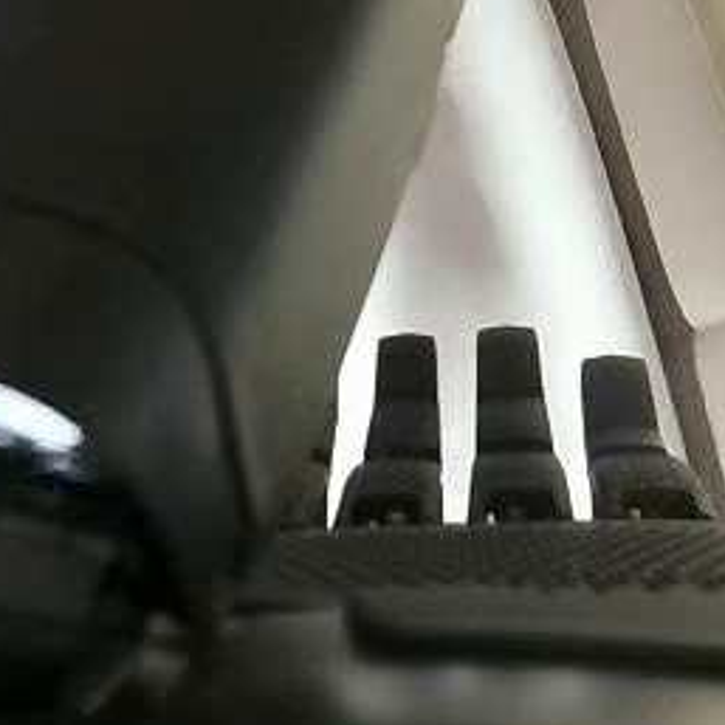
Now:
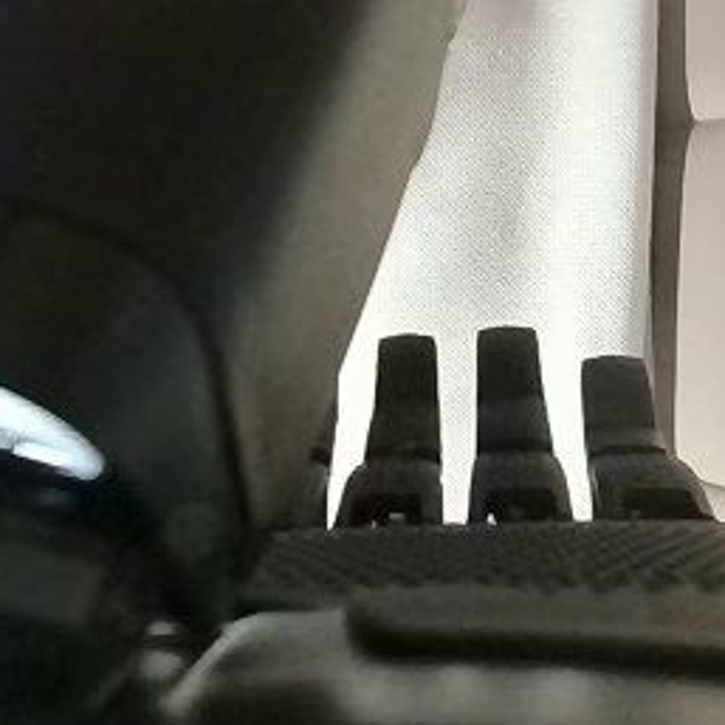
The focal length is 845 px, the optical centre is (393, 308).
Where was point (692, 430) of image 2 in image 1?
out of view
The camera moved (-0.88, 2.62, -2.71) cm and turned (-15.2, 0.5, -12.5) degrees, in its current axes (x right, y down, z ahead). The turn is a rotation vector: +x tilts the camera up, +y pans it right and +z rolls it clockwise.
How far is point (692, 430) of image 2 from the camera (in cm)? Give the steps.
Same point in image 1: out of view, so can't triangulate
Depth by eye ≈ 57.5 cm
